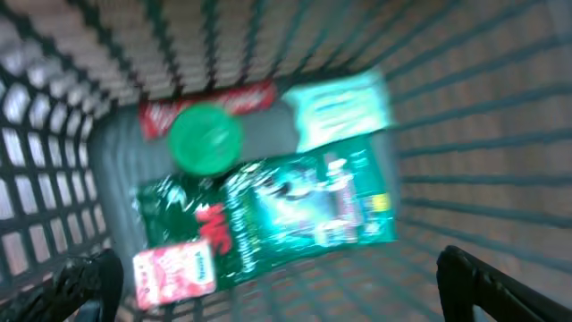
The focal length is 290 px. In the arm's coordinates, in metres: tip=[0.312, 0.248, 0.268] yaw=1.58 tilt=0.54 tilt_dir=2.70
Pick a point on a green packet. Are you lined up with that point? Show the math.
Green packet: pixel (297, 207)
Going straight down, the gripper lands at: (231, 196)
Error right in the image ≈ 0.076 m
Error up in the image ≈ -0.014 m
Image right, in the arm's axes = (cos(yaw), sin(yaw)) = (cos(1.58), sin(1.58)) = (-0.009, 1.000)
Image up, in the arm's axes = (-sin(yaw), cos(yaw)) = (-1.000, -0.009)
Move = error right * image right + error up * image up = 0.076 * (-0.009, 1.000) + (-0.014) * (-1.000, -0.009) = (0.013, 0.076) m
New position = tip + move = (0.312, 0.248) + (0.013, 0.076) = (0.325, 0.324) m
Distance to move = sqrt(0.013^2 + 0.076^2) = 0.077 m
Lined up (within 0.02 m)? 0.077 >= 0.02, so no
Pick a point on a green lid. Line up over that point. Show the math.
Green lid: pixel (206, 133)
Going straight down, the gripper lands at: (231, 196)
Error right in the image ≈ -0.028 m
Error up in the image ≈ 0.062 m
Image right, in the arm's axes = (cos(yaw), sin(yaw)) = (cos(1.58), sin(1.58)) = (-0.009, 1.000)
Image up, in the arm's axes = (-sin(yaw), cos(yaw)) = (-1.000, -0.009)
Move = error right * image right + error up * image up = -0.028 * (-0.009, 1.000) + 0.062 * (-1.000, -0.009) = (-0.062, -0.029) m
New position = tip + move = (0.312, 0.248) + (-0.062, -0.029) = (0.250, 0.219) m
Distance to move = sqrt((-0.062)^2 + (-0.029)^2) = 0.068 m
Lined up to begin with (within 0.02 m)? 0.068 >= 0.02, so no
